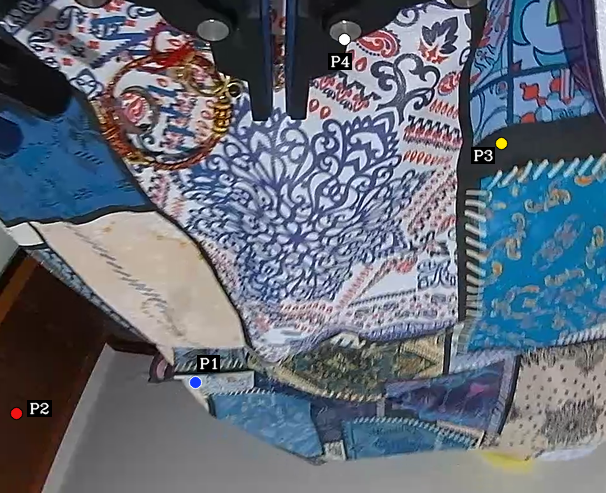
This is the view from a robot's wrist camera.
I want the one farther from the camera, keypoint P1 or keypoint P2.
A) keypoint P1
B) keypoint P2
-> B) keypoint P2
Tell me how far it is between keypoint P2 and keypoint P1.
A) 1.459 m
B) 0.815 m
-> A) 1.459 m
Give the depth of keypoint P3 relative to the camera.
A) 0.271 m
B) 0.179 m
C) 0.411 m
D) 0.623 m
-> B) 0.179 m
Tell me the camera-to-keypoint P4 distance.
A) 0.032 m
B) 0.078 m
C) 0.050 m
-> B) 0.078 m
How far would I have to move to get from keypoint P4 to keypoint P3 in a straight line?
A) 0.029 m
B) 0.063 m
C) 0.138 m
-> C) 0.138 m
